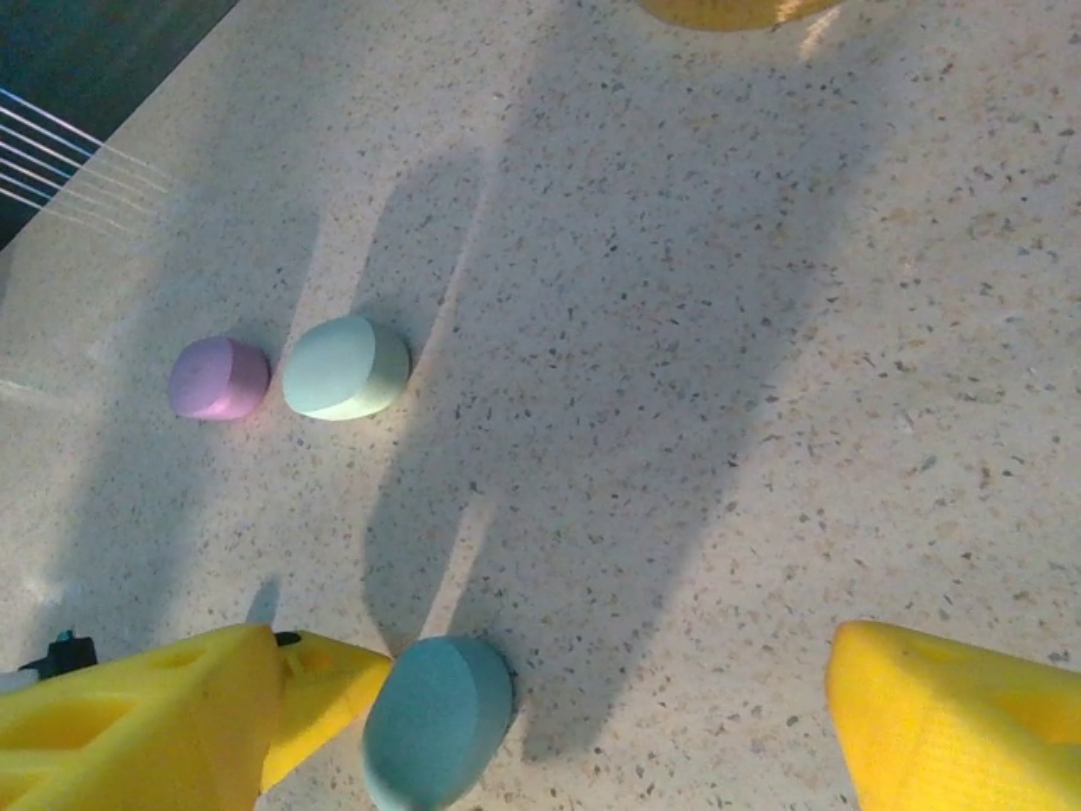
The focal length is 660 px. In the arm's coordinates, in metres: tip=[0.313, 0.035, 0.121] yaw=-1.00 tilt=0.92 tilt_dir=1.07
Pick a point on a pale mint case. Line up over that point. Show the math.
Pale mint case: pixel (345, 367)
Spot straight below the gripper: (768, 641)
Gap right in the image ≈ -0.151 m
Gap up in the image ≈ 0.107 m
Image right, in the arm's axes = (cos(yaw), sin(yaw)) = (cos(-1.00), sin(-1.00)) = (0.540, -0.841)
Image up, in the arm's axes = (-sin(yaw), cos(yaw)) = (0.841, 0.540)
Move = gap right × image right + gap up × image up = -0.151 × (0.540, -0.841) + 0.107 × (0.841, 0.540) = (0.008, 0.185) m
Goal = tip + move = (0.313, 0.035) + (0.008, 0.185) = (0.321, 0.220) m
Length of the move = √(0.008² + 0.185²) = 0.185 m
Lined up before the move (within 0.02 m)? 0.185 ≥ 0.02, so no
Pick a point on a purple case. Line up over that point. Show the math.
Purple case: pixel (218, 379)
Spot straight below the gripper: (768, 641)
Gap right in the image ≈ -0.245 m
Gap up in the image ≈ 0.123 m
Image right, in the arm's axes = (cos(yaw), sin(yaw)) = (cos(-1.00), sin(-1.00)) = (0.540, -0.841)
Image up, in the arm's axes = (-sin(yaw), cos(yaw)) = (0.841, 0.540)
Move = gap right × image right + gap up × image up = -0.245 × (0.540, -0.841) + 0.123 × (0.841, 0.540) = (-0.029, 0.272) m
Goal = tip + move = (0.313, 0.035) + (-0.029, 0.272) = (0.284, 0.307) m
Length of the move = √((-0.029)² + 0.272²) = 0.274 m
Lined up before the move (within 0.02 m)? 0.274 ≥ 0.02, so no
